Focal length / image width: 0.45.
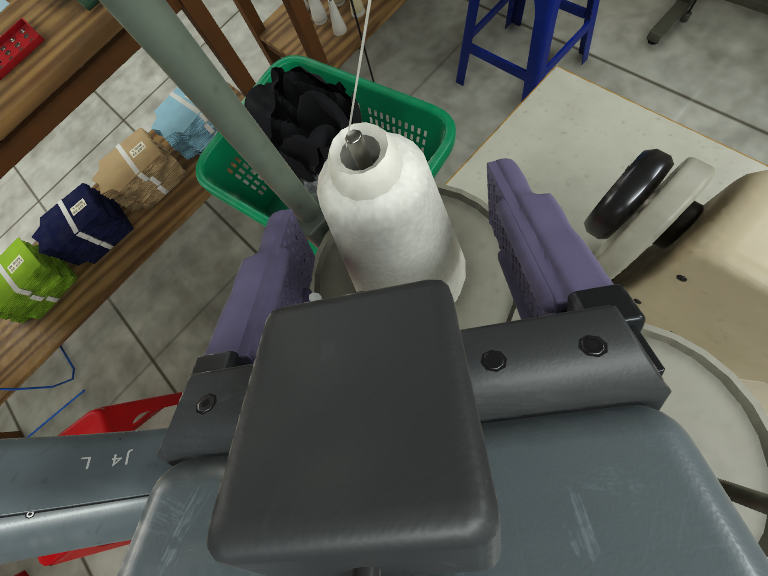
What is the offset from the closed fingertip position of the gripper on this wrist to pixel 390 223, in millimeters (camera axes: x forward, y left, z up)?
(-48, 2, -13)

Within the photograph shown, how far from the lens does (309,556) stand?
0.036m

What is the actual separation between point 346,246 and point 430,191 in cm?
3.4

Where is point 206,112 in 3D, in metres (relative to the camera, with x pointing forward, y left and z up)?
(0.145, 0.072, 0.071)

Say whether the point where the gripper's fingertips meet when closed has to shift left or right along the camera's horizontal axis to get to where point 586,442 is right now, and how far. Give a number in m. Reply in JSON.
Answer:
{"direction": "right", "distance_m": 0.027}

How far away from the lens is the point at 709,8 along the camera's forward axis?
1.395 meters

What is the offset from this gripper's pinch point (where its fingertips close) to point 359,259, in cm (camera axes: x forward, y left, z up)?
(-2.7, 1.2, -2.2)

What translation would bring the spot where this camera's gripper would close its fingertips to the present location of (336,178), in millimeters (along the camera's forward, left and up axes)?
(-54, 17, -1)

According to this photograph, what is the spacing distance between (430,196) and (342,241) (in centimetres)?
3.3

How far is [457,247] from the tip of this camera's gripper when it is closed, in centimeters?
3.4

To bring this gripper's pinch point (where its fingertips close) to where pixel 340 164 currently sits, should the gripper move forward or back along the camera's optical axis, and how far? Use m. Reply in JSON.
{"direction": "back", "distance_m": 0.054}

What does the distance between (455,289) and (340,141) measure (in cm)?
9.8

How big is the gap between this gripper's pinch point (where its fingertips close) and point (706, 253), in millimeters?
243

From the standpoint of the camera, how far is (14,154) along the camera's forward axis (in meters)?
0.887

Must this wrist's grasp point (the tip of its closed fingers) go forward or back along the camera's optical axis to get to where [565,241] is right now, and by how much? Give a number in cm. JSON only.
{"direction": "back", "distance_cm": 5.7}

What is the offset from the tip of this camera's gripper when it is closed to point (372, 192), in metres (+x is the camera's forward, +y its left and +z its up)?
(-0.053, 0.007, -0.005)

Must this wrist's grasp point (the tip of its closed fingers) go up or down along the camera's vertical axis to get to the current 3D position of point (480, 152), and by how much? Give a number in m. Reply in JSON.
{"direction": "up", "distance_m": 0.182}

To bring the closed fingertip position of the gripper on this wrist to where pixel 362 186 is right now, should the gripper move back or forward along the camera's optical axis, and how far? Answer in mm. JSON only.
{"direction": "back", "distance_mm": 55}

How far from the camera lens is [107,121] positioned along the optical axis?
1916 mm

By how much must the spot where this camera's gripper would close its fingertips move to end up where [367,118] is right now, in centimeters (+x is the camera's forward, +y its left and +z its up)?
(63.1, 4.0, 34.1)
